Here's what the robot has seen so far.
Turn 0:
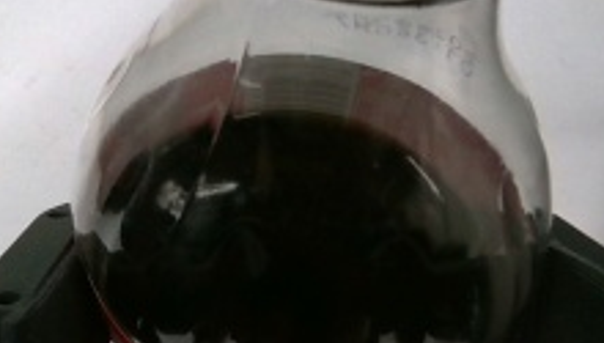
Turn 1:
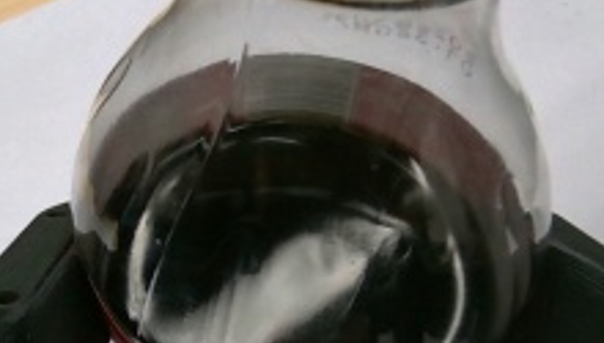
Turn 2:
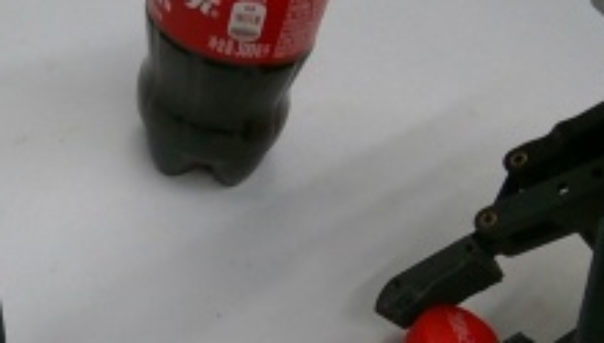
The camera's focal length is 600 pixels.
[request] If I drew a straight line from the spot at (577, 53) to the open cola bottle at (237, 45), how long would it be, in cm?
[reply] 30.1
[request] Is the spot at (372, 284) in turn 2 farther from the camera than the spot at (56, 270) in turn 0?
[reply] yes
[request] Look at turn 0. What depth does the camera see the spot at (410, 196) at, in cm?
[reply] 6.4
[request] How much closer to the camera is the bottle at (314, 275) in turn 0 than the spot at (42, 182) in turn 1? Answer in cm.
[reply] 17.5
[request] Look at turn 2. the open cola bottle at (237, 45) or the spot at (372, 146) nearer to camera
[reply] open cola bottle at (237, 45)
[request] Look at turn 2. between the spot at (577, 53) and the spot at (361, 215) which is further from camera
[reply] spot at (577, 53)
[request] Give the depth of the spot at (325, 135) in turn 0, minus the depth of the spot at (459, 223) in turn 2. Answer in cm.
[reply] -21.2
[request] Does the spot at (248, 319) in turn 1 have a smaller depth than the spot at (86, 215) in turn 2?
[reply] yes
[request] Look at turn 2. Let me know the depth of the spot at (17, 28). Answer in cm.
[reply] 27.9
